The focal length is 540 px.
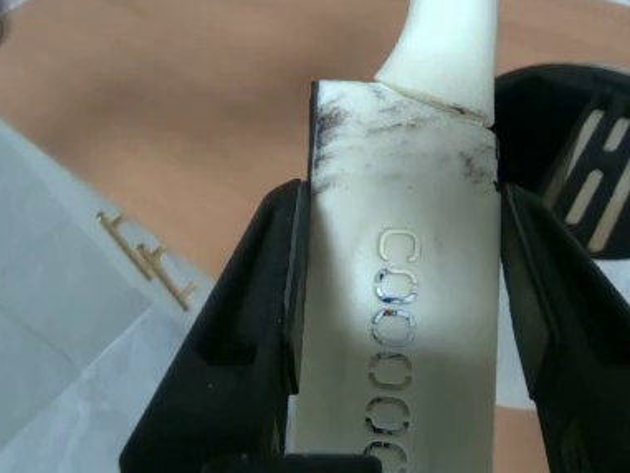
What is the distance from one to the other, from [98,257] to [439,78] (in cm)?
114.7

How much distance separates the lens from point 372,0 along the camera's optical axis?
79.7 centimetres

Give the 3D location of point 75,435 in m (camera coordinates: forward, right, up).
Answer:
(1.308, -0.549, -0.460)

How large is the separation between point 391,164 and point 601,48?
0.635 meters

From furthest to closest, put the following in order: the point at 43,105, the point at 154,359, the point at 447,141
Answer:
the point at 154,359 > the point at 43,105 > the point at 447,141

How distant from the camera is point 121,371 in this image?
1.380 metres

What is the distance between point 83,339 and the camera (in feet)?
4.120

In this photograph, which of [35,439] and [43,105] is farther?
[35,439]

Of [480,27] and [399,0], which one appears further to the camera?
[399,0]

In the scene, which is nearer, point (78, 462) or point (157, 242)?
point (157, 242)

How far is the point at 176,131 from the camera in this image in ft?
2.190

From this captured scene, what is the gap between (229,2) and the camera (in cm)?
85.8

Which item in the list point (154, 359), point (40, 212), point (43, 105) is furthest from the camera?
point (154, 359)

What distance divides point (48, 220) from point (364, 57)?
0.697 meters

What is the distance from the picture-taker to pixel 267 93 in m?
0.687

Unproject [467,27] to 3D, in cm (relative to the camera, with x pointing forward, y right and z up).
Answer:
(13.7, 4.0, 5.5)

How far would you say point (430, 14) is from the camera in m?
0.139

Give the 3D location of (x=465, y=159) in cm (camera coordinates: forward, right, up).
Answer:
(13.1, 3.8, 1.9)

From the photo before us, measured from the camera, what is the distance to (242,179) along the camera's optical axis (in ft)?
1.956

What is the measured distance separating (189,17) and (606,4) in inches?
23.87

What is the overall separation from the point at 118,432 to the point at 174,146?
88.5cm

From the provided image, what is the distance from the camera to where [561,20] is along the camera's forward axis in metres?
0.662

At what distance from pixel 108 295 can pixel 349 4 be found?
0.831m
